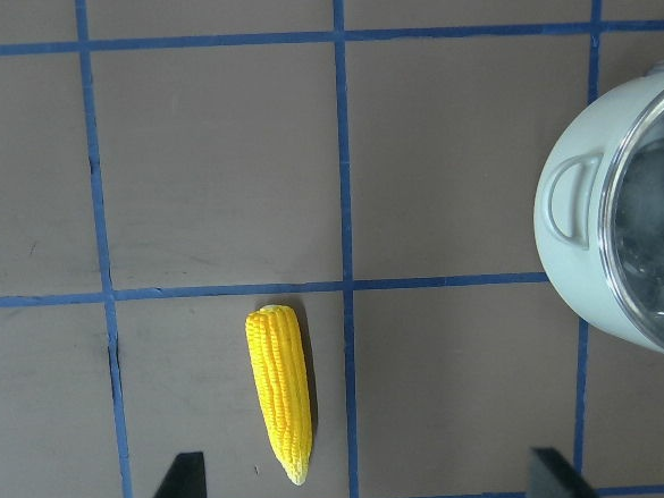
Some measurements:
Compared with the spot now at the image centre, does the lid slip out of the picture later or earlier when the camera turns right? later
Which of the image's two halves, right or left, should you print if you want the lid out of the print? left
Right or left: which direction should I push the pot at 608,190 to close its gap with the photo's centre line? left
Would a line sliding down from the top of the photo reach the lid before the corn? yes
